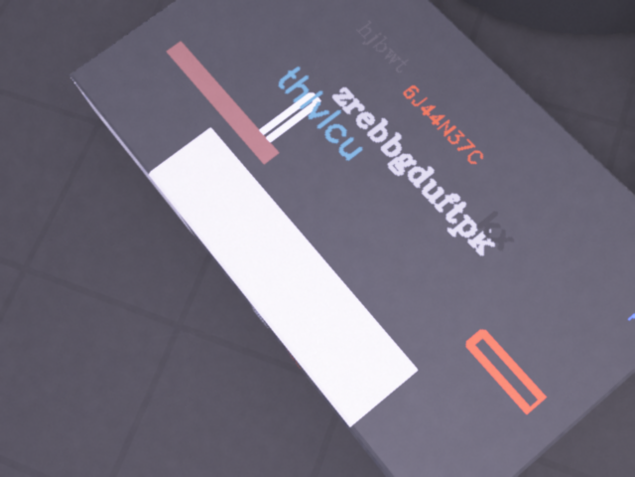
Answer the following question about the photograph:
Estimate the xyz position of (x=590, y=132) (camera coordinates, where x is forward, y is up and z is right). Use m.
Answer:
(0.222, 0.031, 0.079)

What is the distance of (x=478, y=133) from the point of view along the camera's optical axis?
199mm

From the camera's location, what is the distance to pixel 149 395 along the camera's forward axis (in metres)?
0.206

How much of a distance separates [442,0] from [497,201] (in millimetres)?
81

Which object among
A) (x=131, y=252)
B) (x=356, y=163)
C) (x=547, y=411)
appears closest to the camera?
(x=547, y=411)

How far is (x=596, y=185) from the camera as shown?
19.3cm

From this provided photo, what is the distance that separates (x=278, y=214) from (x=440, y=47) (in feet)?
0.212

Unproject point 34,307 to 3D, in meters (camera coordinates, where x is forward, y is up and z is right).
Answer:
(0.216, -0.020, -0.080)

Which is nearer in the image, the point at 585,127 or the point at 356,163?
the point at 356,163

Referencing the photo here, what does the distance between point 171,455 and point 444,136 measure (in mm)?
110

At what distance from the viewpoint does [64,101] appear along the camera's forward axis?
0.779 feet

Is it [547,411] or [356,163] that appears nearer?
[547,411]

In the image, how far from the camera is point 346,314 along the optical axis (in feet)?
0.611

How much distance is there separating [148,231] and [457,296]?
0.092 m

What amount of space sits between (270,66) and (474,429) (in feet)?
0.359

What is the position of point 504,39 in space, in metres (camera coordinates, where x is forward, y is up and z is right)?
(0.234, 0.061, 0.057)

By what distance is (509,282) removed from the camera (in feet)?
0.610

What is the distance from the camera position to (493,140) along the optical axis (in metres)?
0.199

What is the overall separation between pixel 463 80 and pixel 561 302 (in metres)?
0.064

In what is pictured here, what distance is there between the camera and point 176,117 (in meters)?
0.207

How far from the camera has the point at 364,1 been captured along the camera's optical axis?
0.706ft

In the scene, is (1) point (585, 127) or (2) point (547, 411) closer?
(2) point (547, 411)

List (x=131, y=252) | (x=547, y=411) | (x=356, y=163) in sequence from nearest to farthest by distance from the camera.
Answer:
(x=547, y=411), (x=356, y=163), (x=131, y=252)
